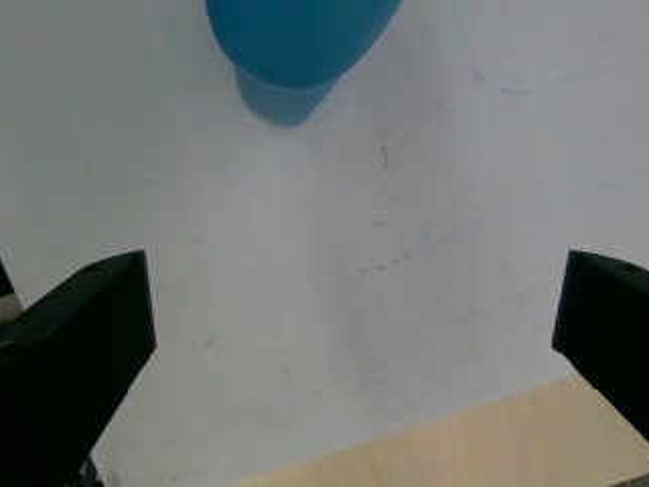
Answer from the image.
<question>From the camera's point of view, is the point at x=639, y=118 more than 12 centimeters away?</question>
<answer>yes</answer>
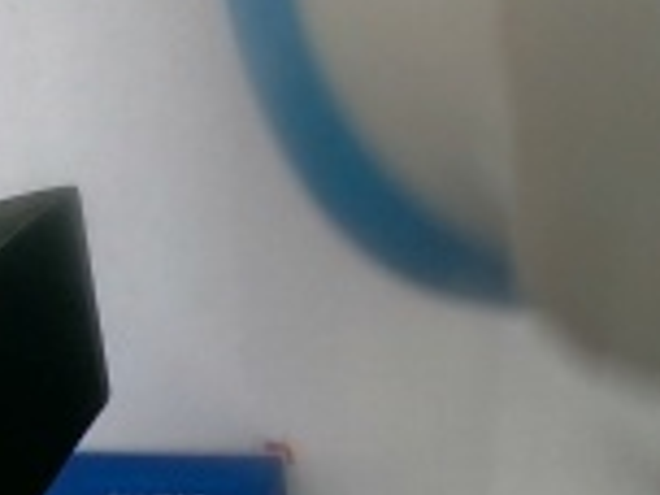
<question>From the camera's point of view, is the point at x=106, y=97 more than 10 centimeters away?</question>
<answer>yes</answer>
